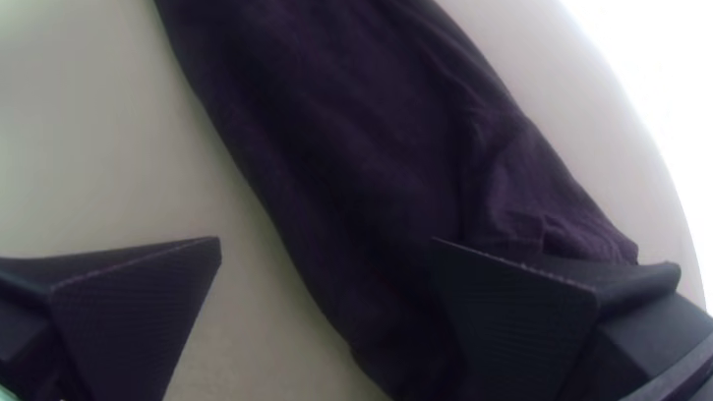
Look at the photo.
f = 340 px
1. From this vantage point, how far off is the shirt at x=346, y=133? Use a full sentence.
In this image, the depth of the shirt at x=346, y=133 is roughly 0.163 m.
2. From where this photo was taken, how far away is pixel x=271, y=256? Use a full sentence.
Relative to the camera, pixel x=271, y=256 sits at a depth of 0.160 m.
3. Taking pixel x=413, y=176 as the reference, how far behind it is pixel x=565, y=85 in depth? Use a full sentence.
In this image, pixel x=565, y=85 is behind pixel x=413, y=176 by roughly 0.060 m.
4. From the shirt at x=346, y=133, how far is pixel x=358, y=376? Use a full sentence.
A straight line from the shirt at x=346, y=133 to pixel x=358, y=376 would be 0.124 m long.
5. Estimate depth: pixel x=123, y=393. Use a full sentence.
The photo places pixel x=123, y=393 at a depth of 0.051 m.
6. Taking depth into account, what's the distance between pixel x=413, y=176 and pixel x=220, y=321? Use a full sentence.
The distance from pixel x=413, y=176 to pixel x=220, y=321 is 0.118 m.
7. Quick one: depth of pixel x=220, y=321? Use a full sentence.
From the viewpoint of this photo, pixel x=220, y=321 is 0.148 m away.
